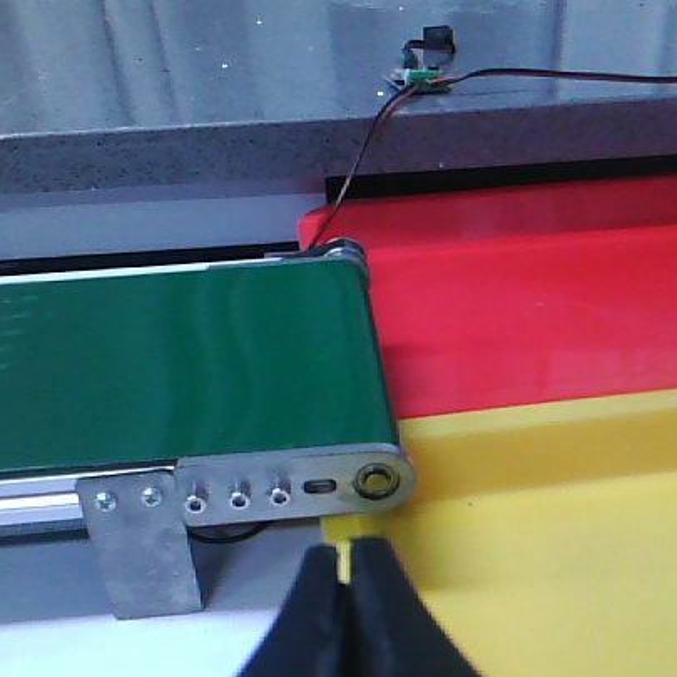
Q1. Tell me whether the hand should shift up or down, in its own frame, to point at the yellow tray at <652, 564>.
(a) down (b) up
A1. a

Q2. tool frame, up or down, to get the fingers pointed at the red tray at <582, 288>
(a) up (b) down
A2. b

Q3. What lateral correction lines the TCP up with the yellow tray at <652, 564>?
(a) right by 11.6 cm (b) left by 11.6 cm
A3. a

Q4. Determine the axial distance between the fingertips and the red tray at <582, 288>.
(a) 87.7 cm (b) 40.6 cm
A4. b

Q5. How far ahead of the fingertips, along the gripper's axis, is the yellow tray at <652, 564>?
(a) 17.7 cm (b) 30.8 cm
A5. a

